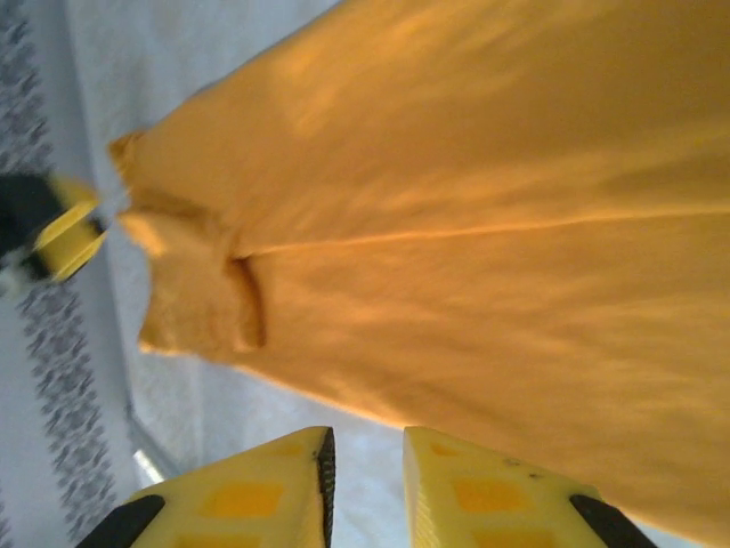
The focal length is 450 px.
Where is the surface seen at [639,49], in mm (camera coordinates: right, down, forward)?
(78, -65, 126)

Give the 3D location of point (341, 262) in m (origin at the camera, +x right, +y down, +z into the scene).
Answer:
(-0.013, -0.009, 0.241)

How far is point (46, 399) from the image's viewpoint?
0.622 metres

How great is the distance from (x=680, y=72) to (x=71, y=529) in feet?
2.867

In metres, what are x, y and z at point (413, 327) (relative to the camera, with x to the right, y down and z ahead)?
(0.023, 0.023, 0.211)

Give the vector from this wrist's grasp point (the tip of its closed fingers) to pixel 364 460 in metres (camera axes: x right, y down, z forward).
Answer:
(-0.001, 0.071, 0.169)

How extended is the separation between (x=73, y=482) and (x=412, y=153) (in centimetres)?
74.4

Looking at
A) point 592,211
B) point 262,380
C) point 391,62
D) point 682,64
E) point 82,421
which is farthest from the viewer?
point 82,421

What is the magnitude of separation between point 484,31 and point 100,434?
75.7 centimetres

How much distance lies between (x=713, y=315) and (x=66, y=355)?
28.82 inches

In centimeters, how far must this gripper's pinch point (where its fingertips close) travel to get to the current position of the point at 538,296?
9.8

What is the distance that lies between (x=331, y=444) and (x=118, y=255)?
57.2 cm

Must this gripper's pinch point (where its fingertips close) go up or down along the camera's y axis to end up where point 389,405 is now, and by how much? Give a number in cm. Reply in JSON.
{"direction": "down", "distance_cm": 2.8}

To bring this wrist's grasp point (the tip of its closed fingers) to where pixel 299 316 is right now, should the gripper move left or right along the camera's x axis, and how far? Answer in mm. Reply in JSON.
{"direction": "left", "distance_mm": 41}

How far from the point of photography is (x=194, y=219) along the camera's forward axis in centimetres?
34.7

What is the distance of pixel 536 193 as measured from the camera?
6.15 inches

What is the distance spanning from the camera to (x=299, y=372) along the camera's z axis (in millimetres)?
281

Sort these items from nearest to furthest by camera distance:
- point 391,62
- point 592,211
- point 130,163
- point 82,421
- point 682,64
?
point 682,64
point 592,211
point 391,62
point 130,163
point 82,421

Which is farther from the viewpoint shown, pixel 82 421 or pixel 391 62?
pixel 82 421

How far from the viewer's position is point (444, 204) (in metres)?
0.186

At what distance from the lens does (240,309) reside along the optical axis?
312 mm

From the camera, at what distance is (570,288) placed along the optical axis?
15.4 cm

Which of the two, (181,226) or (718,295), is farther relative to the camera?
(181,226)

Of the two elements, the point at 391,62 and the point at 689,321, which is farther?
the point at 391,62

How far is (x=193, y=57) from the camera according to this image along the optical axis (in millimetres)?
325

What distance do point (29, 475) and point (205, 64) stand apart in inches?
25.03

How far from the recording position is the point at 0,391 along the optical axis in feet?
1.921
